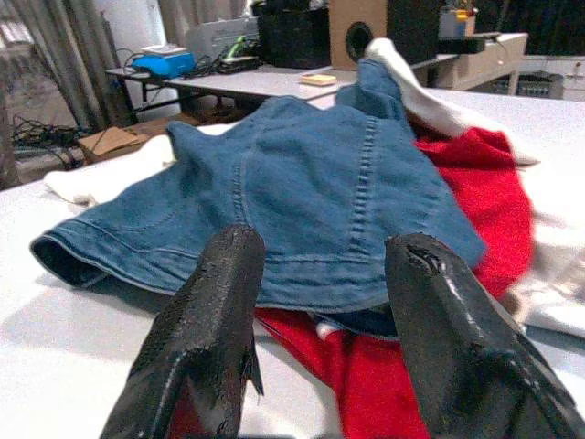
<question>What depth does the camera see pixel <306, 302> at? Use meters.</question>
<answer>0.202 m.</answer>
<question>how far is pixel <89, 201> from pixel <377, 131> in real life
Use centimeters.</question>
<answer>35.5 cm.</answer>
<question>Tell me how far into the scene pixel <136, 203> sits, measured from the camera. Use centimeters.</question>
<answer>33.0 cm.</answer>
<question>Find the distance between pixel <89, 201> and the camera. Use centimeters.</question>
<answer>45.0 cm.</answer>
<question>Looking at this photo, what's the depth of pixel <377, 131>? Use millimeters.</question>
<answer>300 mm.</answer>
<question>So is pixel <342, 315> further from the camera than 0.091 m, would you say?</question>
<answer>Yes.</answer>
